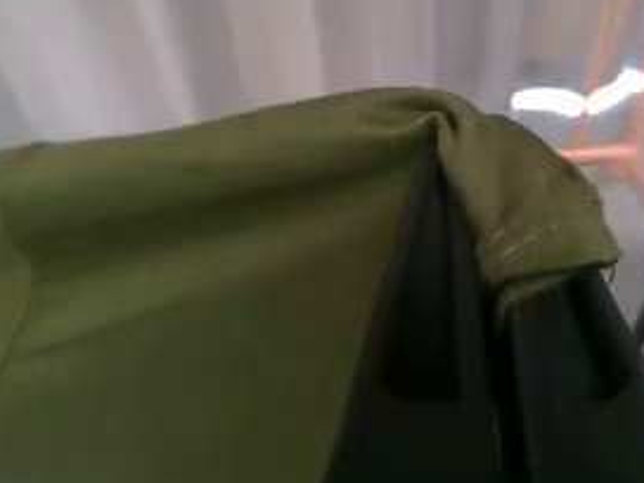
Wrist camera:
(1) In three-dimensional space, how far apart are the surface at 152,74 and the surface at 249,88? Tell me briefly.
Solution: Around 0.18 meters, point to point.
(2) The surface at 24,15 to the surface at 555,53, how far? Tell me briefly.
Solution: About 0.99 meters, straight-line.
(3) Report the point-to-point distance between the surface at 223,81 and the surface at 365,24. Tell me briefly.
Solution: 0.29 meters
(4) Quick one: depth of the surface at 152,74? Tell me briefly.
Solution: Close to 1.41 meters.
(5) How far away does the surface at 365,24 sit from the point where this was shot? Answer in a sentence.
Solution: The depth is 1.38 meters.
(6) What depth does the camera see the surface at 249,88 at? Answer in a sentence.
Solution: It's 1.47 meters away.
